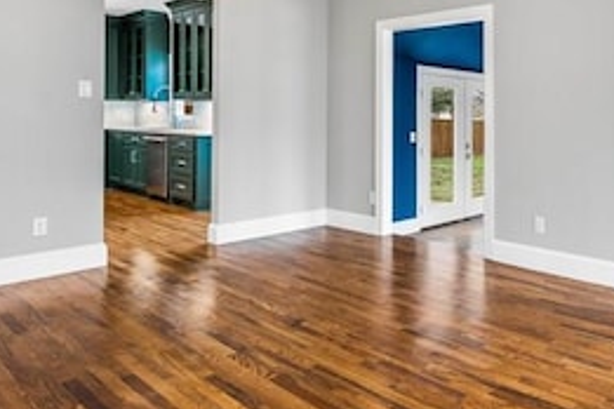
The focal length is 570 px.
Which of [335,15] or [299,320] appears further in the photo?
[335,15]

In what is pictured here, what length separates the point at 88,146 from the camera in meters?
4.82

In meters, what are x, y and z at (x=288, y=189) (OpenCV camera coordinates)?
(-0.10, -0.19, 5.94)

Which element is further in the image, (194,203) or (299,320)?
(194,203)

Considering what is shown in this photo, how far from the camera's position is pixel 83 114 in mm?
4758

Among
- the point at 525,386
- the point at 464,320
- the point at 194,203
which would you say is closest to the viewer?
the point at 525,386

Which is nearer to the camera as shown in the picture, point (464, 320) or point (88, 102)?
point (464, 320)

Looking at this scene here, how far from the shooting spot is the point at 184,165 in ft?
26.0

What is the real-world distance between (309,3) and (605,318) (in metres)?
4.20

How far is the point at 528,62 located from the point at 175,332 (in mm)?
2969

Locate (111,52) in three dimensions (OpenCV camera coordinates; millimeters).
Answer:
(-2950, -2543, 10079)

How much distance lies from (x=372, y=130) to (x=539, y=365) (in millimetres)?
3273

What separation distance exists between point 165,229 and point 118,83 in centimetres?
439

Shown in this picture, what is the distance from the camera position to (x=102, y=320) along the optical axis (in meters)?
3.82

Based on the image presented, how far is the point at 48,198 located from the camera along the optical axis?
475 cm

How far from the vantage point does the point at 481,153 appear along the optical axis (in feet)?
22.4

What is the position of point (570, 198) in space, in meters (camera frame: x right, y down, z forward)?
(1.94, -0.03, 3.84)

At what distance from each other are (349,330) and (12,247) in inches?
102

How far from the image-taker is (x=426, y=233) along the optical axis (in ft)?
19.2

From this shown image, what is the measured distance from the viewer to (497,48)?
4210mm

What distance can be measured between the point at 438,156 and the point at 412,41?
4.63 feet

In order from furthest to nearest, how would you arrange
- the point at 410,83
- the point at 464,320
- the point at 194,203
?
the point at 194,203
the point at 410,83
the point at 464,320

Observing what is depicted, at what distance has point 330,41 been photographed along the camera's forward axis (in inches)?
234
